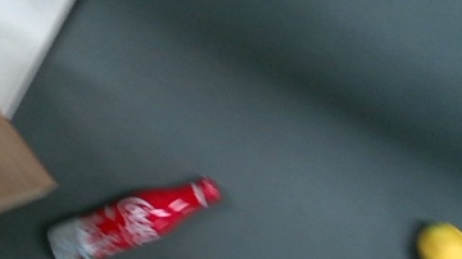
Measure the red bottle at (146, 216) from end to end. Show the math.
Physical size ~ 19.2 cm
Edge pixels: (54, 252), (218, 188)
Size in pixels = sqrt((218 - 54)**2 + (252 - 188)**2) = 176 px
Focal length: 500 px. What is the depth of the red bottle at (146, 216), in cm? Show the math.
Depth = focal length * physical size / size in pixels = 500 * 19.2 / 176 = 54.5 cm
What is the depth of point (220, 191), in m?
0.581
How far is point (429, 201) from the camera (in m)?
0.580
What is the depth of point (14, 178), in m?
0.301
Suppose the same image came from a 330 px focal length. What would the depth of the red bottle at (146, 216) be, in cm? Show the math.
Depth = focal length * physical size / size in pixels = 330 * 19.2 / 176 = 36.0 cm
